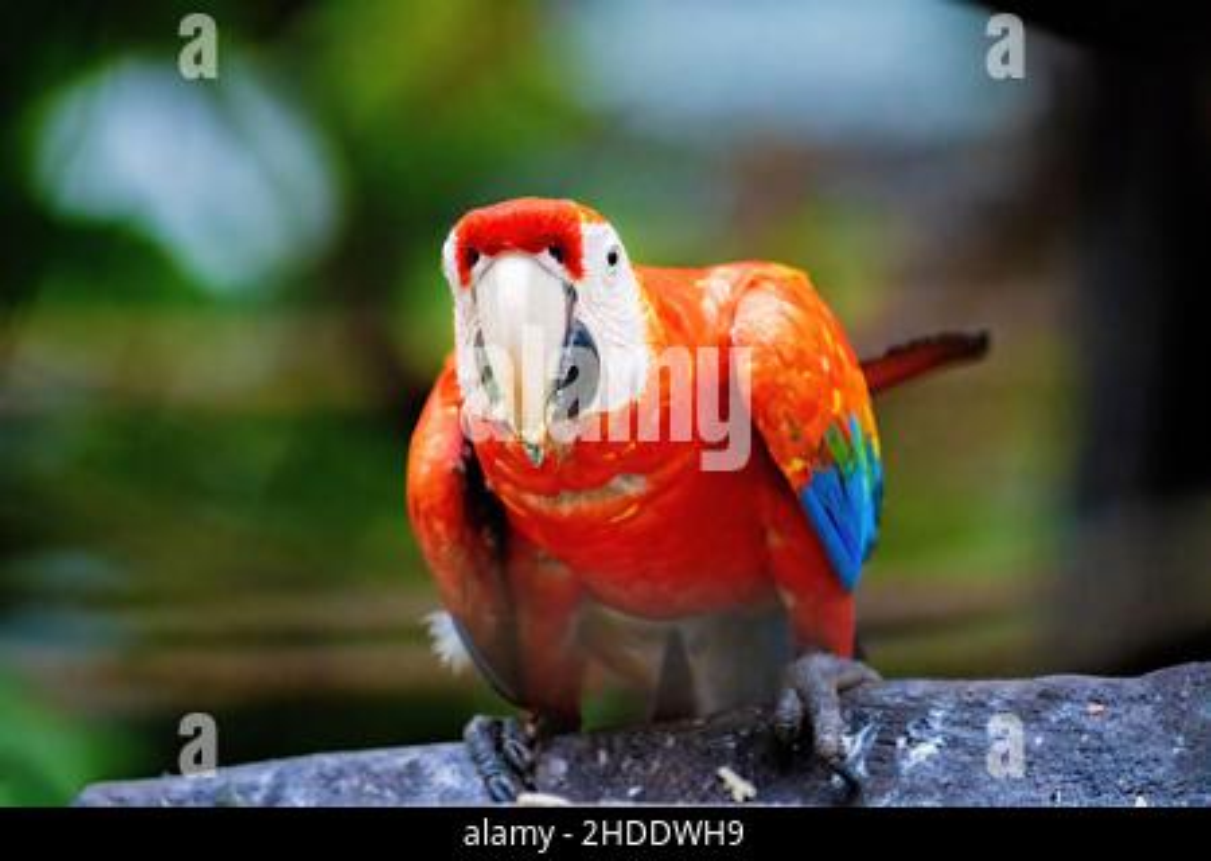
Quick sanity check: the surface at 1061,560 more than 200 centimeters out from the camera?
No
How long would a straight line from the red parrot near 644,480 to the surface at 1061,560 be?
Roughly 25.8 centimeters
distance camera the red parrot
Roughly 92.6 centimeters
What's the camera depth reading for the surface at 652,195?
Roughly 102.8 centimeters
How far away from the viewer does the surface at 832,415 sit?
Roughly 95.1 centimeters
